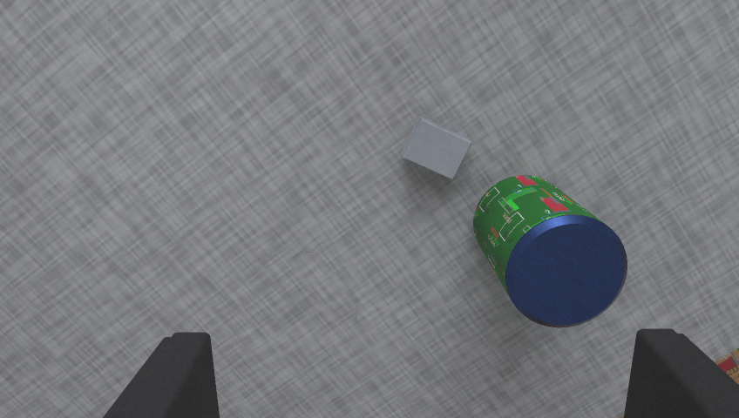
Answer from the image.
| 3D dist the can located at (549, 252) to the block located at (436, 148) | 11.5 cm. |
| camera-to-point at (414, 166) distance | 43.1 cm. |
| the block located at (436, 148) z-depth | 40.5 cm. |
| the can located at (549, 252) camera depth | 33.4 cm. |
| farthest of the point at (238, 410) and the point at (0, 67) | The point at (238, 410). |
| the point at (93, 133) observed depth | 41.9 cm. |
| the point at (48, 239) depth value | 44.2 cm. |
